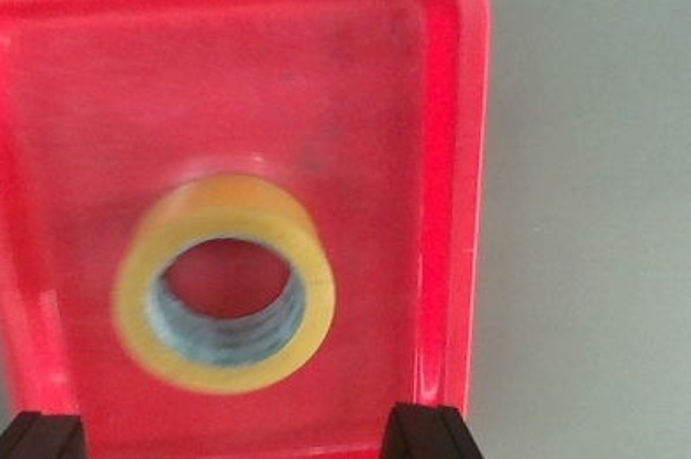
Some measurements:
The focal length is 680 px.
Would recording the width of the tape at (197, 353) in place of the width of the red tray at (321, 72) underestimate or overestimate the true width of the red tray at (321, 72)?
underestimate

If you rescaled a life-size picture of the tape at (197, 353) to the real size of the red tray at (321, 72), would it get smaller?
no

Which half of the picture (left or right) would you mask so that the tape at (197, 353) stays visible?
right

